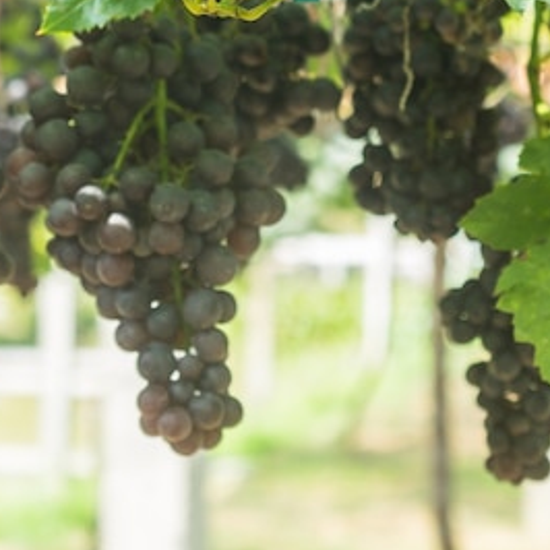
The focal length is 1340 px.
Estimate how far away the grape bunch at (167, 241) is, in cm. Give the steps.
Edges: (283, 6), (150, 437)
Real size ≈ 38.5 cm
Size in the image = √((283 - 150)² + (437 - 6)²) = 451 px
Distance = focal length × real size / size in the image = 1340 × 38.5 / 451 = 114.4 cm
